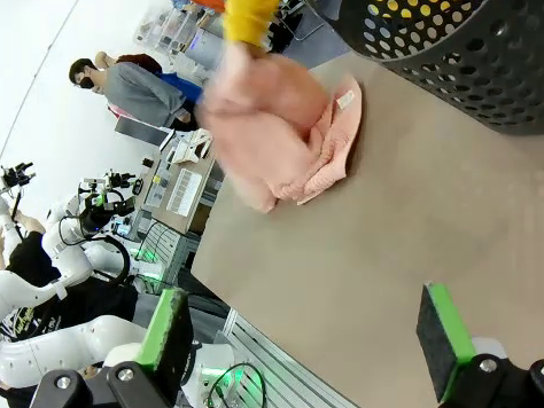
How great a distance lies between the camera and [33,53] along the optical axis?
3567mm

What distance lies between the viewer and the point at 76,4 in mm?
3727

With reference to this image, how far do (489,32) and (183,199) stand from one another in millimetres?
2133

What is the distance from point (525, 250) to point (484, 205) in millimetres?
78

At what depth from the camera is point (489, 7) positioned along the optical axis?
0.787 ft

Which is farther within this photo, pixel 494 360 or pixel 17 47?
pixel 17 47

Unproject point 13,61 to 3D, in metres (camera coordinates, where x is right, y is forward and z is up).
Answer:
(-2.648, 3.476, 1.411)

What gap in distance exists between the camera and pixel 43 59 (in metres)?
3.61

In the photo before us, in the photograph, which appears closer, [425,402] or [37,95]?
[425,402]

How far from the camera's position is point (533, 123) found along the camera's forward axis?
351 millimetres

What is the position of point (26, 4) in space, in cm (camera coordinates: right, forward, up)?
(-260.6, 347.5, 206.0)

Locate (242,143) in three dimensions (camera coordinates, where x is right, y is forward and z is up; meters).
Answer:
(-0.055, 0.767, 0.112)

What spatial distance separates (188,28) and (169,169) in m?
2.08

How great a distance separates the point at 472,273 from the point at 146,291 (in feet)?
6.45

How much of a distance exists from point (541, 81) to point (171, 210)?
227.9 centimetres

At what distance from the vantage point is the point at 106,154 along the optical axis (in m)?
3.95

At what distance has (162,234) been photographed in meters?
2.60

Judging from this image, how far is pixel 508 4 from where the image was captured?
0.24m

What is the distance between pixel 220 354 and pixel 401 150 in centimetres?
78.0

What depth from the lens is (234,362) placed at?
3.465ft

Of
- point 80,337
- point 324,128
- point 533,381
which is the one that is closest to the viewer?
point 533,381

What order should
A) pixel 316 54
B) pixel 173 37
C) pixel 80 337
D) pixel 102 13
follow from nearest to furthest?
pixel 80 337 → pixel 316 54 → pixel 102 13 → pixel 173 37
